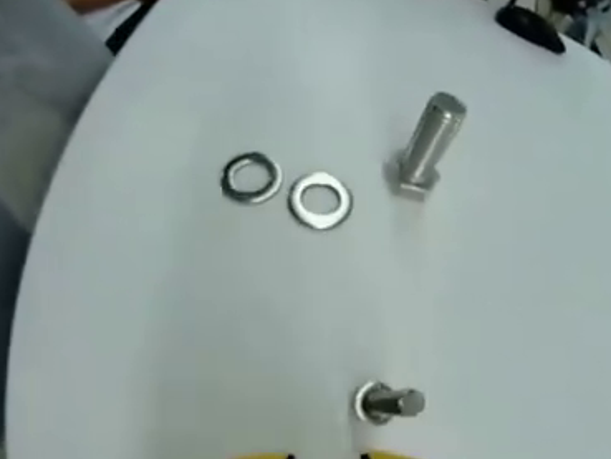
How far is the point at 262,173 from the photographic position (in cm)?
20.4

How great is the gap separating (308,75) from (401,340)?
198 millimetres

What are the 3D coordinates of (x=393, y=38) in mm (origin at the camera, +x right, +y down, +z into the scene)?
(79, -183, 289)

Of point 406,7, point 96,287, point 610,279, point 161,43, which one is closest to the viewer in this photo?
point 96,287

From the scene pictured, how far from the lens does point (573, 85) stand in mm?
315

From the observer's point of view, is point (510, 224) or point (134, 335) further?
point (510, 224)

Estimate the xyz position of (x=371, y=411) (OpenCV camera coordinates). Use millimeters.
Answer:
(29, 78, 136)

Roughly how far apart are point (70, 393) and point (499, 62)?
44.5 cm

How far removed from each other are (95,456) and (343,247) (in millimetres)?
171

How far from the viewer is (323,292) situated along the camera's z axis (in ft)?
0.563

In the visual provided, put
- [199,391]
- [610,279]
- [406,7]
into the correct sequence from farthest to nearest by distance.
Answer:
1. [406,7]
2. [610,279]
3. [199,391]

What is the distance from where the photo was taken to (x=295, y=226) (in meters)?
0.188

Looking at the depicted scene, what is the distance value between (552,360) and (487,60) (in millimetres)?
287

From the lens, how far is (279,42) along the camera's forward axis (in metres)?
0.272

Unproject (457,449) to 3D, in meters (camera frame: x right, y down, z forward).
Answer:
(0.077, 0.106, 0.137)

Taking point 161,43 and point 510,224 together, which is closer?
point 510,224

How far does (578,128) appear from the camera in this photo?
269mm

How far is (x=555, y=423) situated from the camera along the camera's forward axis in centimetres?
14.3

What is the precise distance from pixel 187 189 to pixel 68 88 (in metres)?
0.173

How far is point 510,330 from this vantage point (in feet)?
0.550

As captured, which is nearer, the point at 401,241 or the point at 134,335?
the point at 134,335

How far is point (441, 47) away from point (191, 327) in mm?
323

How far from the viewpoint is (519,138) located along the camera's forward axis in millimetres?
242
